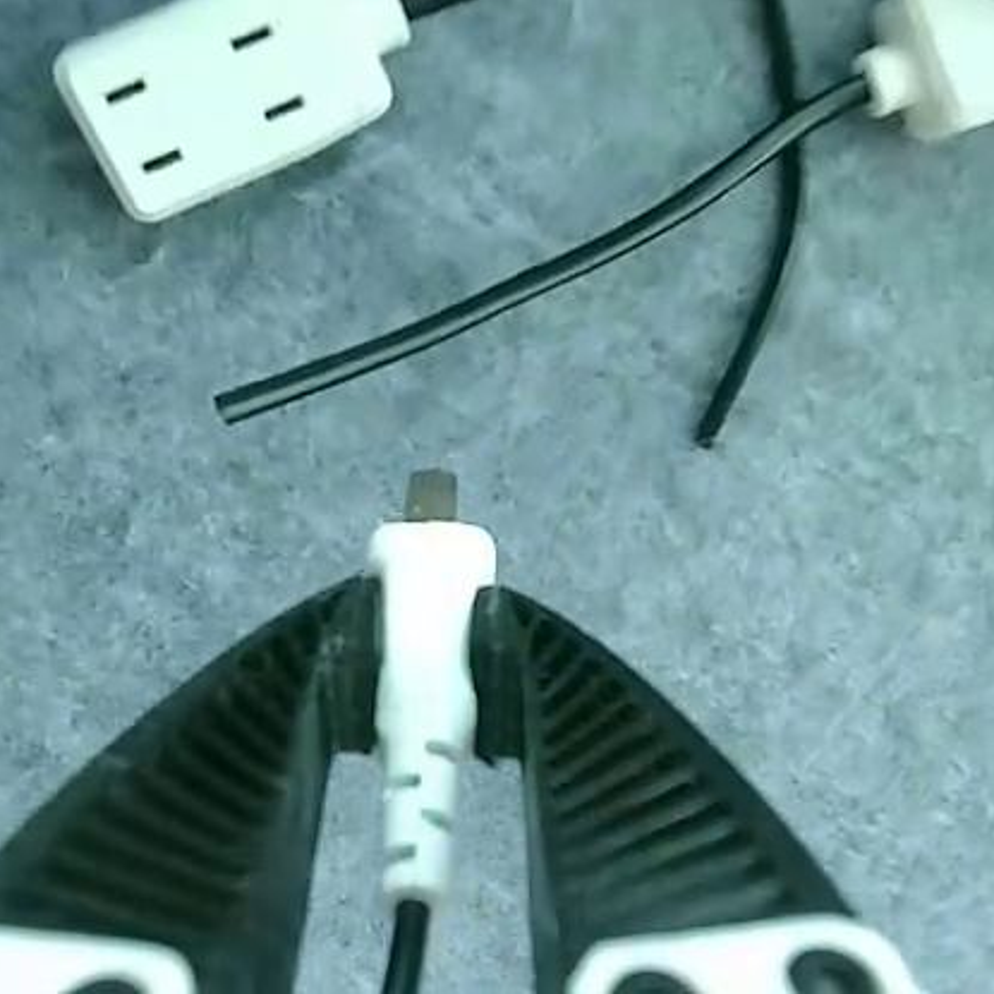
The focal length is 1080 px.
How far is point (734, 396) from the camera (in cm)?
20.3
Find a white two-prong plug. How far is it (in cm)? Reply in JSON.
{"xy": [429, 647], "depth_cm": 12.1}
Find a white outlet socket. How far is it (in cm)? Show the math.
Location: (231, 80)
Opposite edges: (89, 144), (401, 8)
Apparent size = sqrt((401 - 89)^2 + (144 - 8)^2) = 340 px
True size: about 5.3 cm
Distance = focal length * true size / apparent size = 1080 * 5.3 / 340 = 16.8 cm
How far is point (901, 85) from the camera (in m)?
0.194
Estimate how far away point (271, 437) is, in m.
0.200
